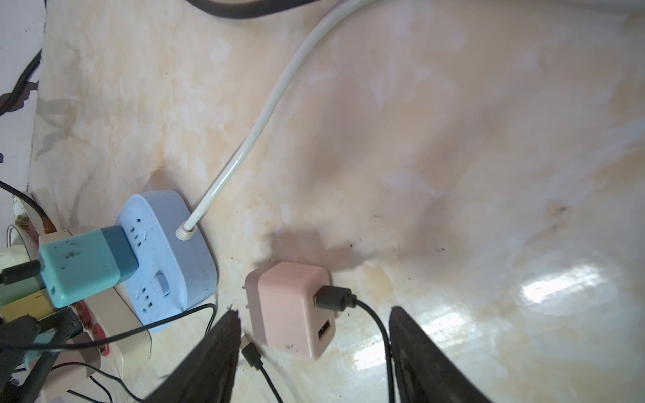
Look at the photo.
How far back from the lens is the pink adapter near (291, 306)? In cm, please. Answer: ~12.2 cm
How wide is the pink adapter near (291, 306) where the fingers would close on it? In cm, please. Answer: ~5.5 cm
